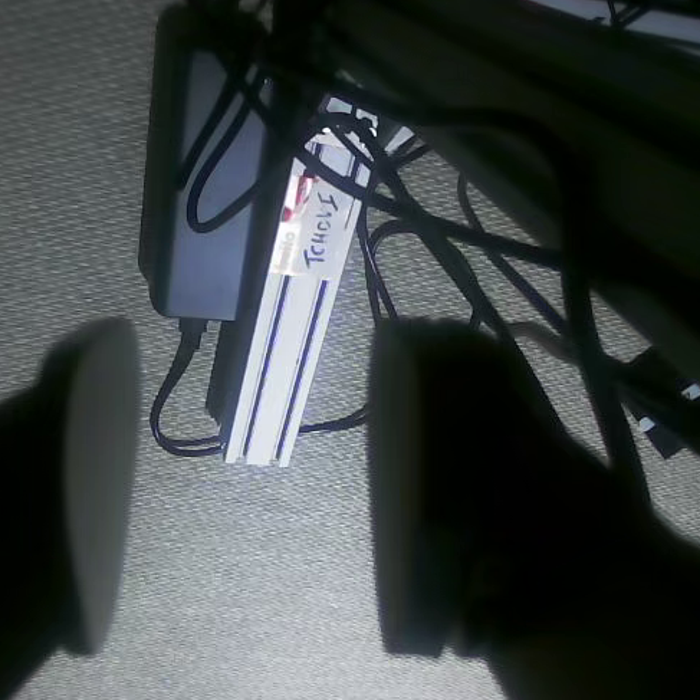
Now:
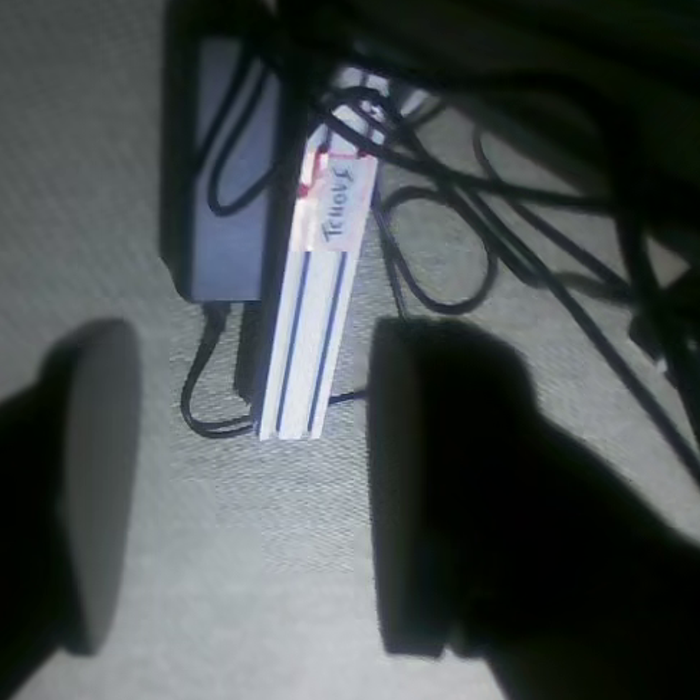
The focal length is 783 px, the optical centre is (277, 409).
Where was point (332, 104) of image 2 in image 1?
[317, 127]
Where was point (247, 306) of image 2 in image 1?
[224, 326]
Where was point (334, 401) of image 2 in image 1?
[305, 430]
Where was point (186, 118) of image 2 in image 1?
[172, 131]
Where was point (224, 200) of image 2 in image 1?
[203, 217]
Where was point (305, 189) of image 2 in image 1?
[289, 212]
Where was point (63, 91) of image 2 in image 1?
[50, 92]
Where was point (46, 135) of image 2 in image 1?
[30, 135]
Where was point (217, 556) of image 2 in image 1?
[176, 577]
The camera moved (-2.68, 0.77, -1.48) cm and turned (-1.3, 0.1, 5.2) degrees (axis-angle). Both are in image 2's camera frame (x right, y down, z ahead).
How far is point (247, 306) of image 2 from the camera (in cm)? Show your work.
Same point in image 1: (224, 326)
Lens distortion: small
Without the rotation = (224, 326) rotated by (1.3, -0.1, -5.2) degrees = (214, 313)
Disparity in x = 214 - 247 = -33 px
Pixels from centre = 214 - 277 = -63 px
Depth = (focal length × move right - pixels from centre × move ahead) / disparity = (783 × (-2.68) - (-63) × (-1.48)) / (-33) = (-2098.44 - 93.24) / (-33) = -2191.68 / (-33) = 66.4 cm
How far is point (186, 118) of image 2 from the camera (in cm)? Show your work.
Same point in image 1: (172, 131)
Lens distortion: small
Without the rotation = (172, 131) rotated by (1.3, -0.1, -5.2) degrees = (144, 122)
Disparity in x = 144 - 186 = -42 px
Pixels from centre = 144 - 277 = -133 px
Depth = (focal length × move right - pixels from centre × move ahead) / disparity = (783 × (-2.68) - (-133) × (-1.48)) / (-42) = (-2098.44 - 196.84) / (-42) = -2295.28 / (-42) = 54.6 cm
